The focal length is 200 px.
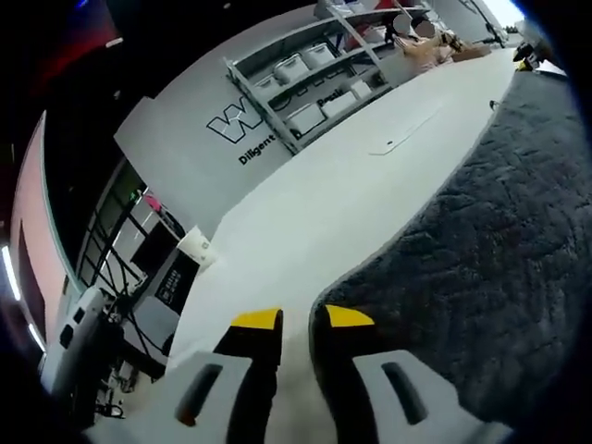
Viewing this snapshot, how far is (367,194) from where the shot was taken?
20.5 cm

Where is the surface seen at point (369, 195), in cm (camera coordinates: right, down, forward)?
(7.6, -2.9, 20.2)

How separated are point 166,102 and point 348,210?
2875 mm

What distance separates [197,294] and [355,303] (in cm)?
32.0

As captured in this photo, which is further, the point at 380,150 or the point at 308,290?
the point at 380,150

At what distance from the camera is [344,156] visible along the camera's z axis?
1.199 feet

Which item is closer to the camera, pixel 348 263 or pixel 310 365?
pixel 310 365

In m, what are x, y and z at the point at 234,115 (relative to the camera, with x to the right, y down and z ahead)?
(-0.824, -1.360, 2.121)

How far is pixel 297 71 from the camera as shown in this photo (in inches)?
61.59

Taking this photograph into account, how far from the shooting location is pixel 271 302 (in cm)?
17.0

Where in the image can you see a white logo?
[231, 125]

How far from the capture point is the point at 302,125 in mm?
1991

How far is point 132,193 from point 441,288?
3802mm

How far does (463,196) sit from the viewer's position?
0.104 meters

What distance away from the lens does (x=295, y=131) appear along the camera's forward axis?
2.064 meters

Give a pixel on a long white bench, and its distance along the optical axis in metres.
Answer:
(324, 199), 0.270 metres

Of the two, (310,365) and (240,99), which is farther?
(240,99)

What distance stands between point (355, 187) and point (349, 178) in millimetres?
41

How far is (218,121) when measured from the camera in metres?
2.097
